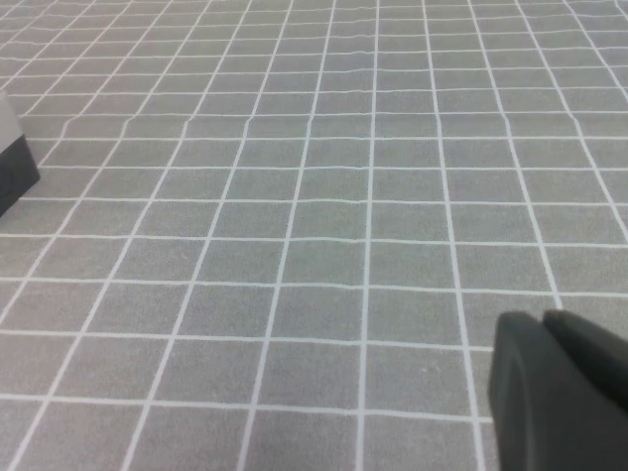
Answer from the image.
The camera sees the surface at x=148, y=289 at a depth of 0.32m.
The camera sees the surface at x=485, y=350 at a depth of 0.27m.
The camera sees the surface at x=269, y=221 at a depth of 0.36m.
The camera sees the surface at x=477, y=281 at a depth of 0.31m.
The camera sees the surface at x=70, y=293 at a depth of 0.32m.
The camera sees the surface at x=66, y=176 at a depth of 0.42m.
